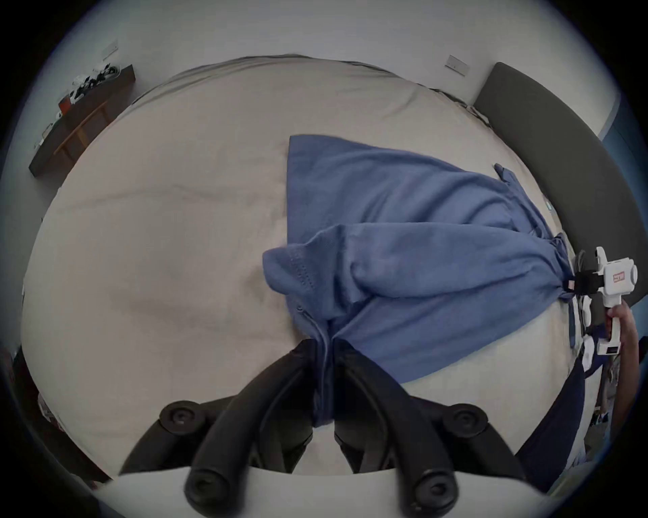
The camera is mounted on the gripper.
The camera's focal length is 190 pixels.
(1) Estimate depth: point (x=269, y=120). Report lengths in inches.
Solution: About 9.8 inches
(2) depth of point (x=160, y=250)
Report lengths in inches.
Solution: About 5.5 inches
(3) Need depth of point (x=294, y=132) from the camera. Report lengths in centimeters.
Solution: About 23.6 centimeters
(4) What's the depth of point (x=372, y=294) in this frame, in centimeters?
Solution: About 15.5 centimeters
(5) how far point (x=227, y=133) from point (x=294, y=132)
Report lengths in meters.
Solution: About 0.102 meters
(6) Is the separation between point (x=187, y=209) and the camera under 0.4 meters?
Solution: Yes
